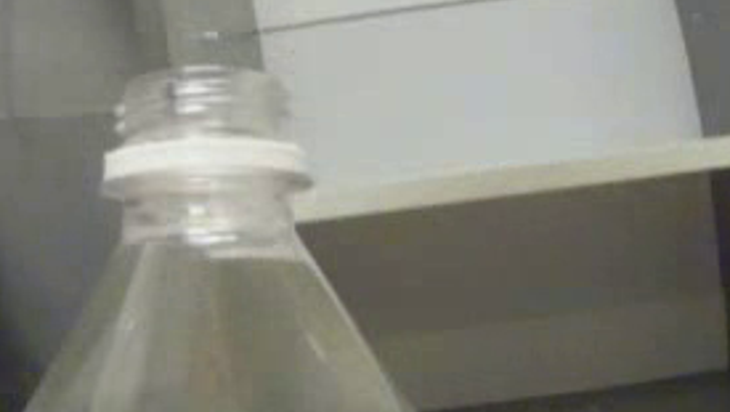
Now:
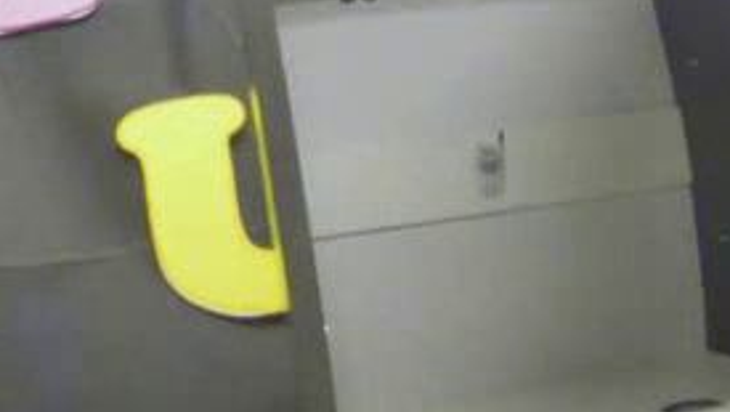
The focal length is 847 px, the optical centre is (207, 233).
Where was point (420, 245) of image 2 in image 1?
[383, 32]
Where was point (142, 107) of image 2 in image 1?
out of view
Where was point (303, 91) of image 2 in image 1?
out of view
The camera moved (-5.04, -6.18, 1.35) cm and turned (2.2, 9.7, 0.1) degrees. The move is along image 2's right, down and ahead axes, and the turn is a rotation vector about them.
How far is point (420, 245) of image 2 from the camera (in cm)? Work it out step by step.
Same point in image 1: (383, 32)
Lens distortion: too large to triangulate
Depth: about 23.5 cm
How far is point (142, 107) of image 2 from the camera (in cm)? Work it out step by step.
Same point in image 1: out of view, so can't triangulate
Depth: about 37.4 cm
